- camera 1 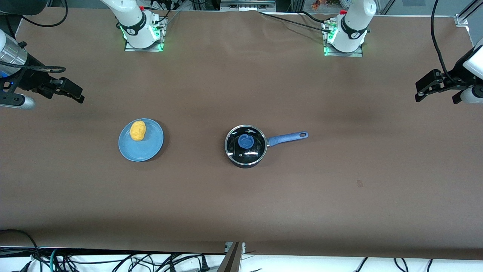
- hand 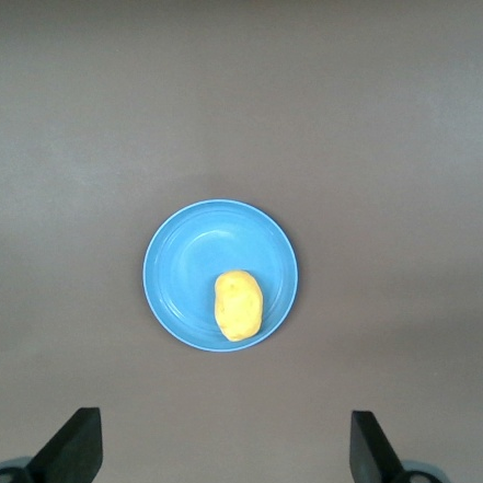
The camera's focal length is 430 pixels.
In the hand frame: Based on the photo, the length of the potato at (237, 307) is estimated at 0.09 meters.
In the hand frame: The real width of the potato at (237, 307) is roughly 0.06 meters.
